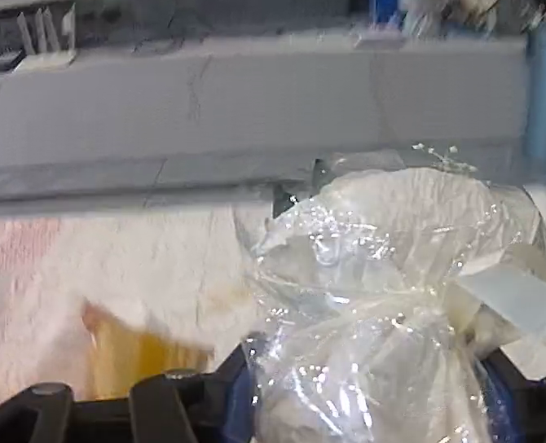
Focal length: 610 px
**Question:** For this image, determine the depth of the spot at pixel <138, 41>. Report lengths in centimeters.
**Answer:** 187

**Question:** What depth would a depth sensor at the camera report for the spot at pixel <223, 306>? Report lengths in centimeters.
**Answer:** 48

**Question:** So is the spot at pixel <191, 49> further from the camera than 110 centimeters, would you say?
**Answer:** yes

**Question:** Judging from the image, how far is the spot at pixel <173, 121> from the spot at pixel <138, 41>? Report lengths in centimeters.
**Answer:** 34

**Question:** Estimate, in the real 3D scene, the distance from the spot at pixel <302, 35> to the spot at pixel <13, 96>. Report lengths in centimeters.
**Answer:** 90

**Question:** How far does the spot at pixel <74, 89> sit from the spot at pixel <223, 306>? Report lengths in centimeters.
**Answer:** 141

